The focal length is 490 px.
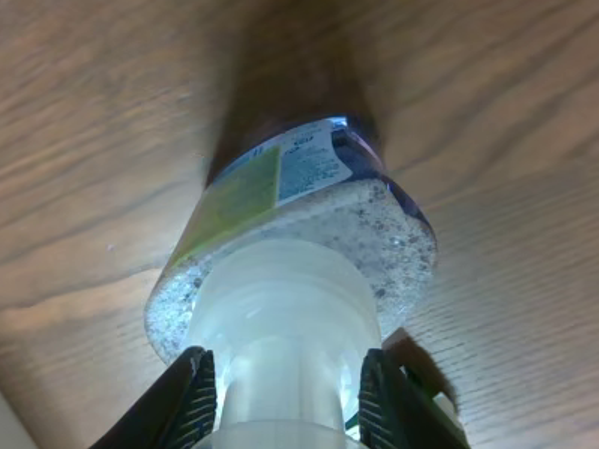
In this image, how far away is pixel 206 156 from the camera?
212 mm

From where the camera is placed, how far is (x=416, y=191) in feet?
0.717

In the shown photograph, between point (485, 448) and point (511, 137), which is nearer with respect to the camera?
point (511, 137)

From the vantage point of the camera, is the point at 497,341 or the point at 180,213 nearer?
the point at 180,213

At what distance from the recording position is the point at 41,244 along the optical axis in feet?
0.753

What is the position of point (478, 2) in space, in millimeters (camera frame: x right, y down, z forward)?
(69, -86, 187)

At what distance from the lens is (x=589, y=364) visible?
25.7 cm

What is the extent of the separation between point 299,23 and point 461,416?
0.723 feet

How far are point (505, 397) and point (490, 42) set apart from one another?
0.600 ft

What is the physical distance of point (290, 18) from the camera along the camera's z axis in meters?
0.189

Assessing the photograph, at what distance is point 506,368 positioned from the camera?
25.8 cm

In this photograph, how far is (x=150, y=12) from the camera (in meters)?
0.188

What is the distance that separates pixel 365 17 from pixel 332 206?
0.327 ft

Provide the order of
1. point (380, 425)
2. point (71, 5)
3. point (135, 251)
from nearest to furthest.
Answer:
point (380, 425)
point (71, 5)
point (135, 251)

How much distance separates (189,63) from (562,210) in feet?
0.575

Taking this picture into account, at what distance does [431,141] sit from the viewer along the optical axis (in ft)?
0.687

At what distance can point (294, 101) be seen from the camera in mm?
202

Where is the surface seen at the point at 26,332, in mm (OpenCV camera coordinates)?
(-144, 57, 251)

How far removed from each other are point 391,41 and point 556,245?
12.2cm

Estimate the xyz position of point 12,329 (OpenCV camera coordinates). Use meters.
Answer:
(-0.151, 0.055, 0.250)

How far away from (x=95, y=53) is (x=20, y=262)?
111 mm

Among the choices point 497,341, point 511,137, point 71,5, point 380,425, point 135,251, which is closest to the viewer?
point 380,425

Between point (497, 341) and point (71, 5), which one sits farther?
point (497, 341)
